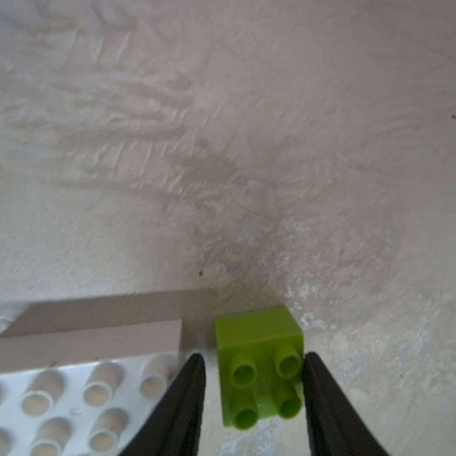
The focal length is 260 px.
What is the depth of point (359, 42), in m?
0.10
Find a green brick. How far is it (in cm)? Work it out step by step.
Location: (259, 338)
Opposite edges: (219, 372), (302, 364)
Span in the image = √((302 - 219)² + (372 - 364)²) = 83 px
Actual span ≈ 2.8 cm
Depth = focal length × actual span / span in the image = 260 × 2.8 / 83 = 8.8 cm
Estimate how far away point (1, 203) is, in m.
0.08
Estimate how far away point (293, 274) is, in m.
0.11
